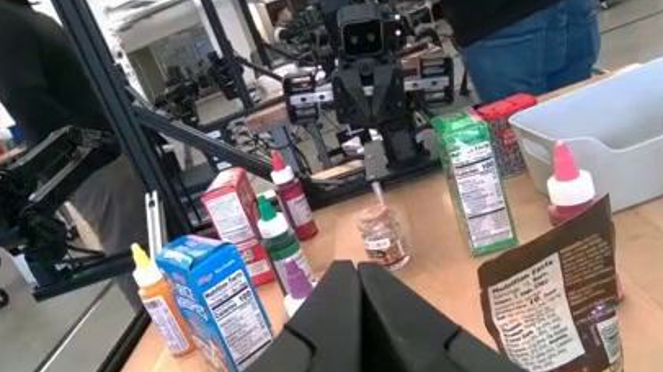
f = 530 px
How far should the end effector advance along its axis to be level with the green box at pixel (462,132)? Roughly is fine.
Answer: About 35 cm.
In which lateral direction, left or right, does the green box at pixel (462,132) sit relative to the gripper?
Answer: From what I can see, right.
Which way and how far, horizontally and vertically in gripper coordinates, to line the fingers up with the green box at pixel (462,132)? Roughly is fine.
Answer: Shift 12 cm to the right and 5 cm down.
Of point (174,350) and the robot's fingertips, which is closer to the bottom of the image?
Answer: Point (174,350) is closer to the bottom edge than the robot's fingertips.
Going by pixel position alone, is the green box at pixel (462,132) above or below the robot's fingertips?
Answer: The green box at pixel (462,132) appears above the robot's fingertips in the frame.
